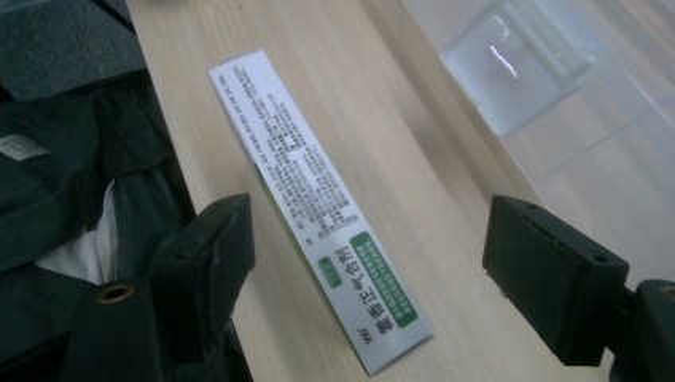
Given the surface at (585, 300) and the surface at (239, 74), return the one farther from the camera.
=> The surface at (239, 74).
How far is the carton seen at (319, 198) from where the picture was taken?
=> ~13.2 cm.
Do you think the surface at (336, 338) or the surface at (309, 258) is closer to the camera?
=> The surface at (309, 258).
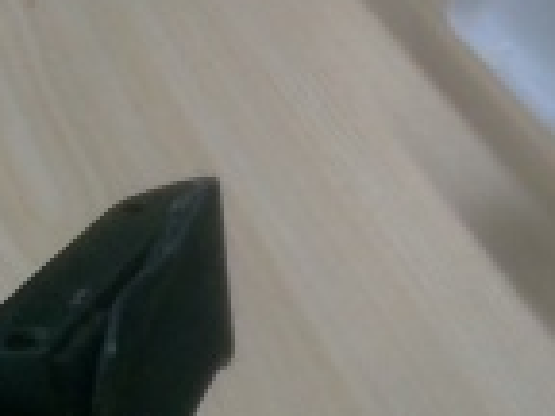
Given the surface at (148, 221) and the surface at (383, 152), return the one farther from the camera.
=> The surface at (383, 152).
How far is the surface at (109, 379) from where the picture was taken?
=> ~7.5 cm.
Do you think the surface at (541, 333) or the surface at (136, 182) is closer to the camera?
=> The surface at (541, 333).
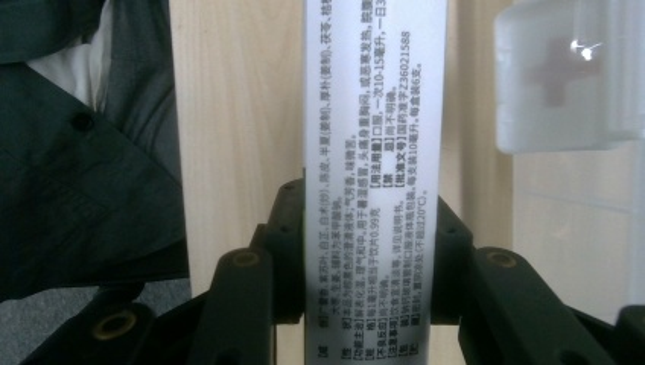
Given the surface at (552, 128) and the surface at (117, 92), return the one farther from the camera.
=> The surface at (117, 92).
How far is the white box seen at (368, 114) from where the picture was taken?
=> ~6.7 cm.
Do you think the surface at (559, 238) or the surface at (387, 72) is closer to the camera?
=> The surface at (387, 72).
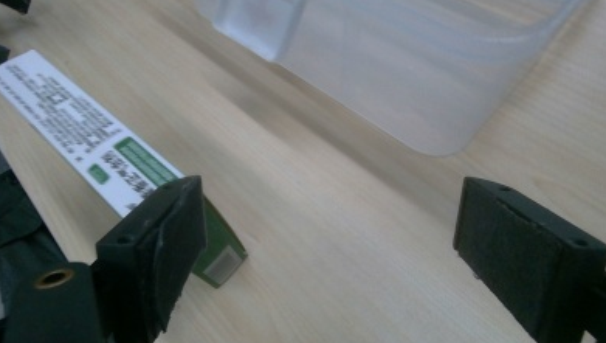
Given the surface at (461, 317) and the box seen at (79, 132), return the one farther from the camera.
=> The surface at (461, 317).
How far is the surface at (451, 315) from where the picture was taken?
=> ~18.6 cm.
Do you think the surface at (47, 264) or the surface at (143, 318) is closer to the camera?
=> The surface at (143, 318).
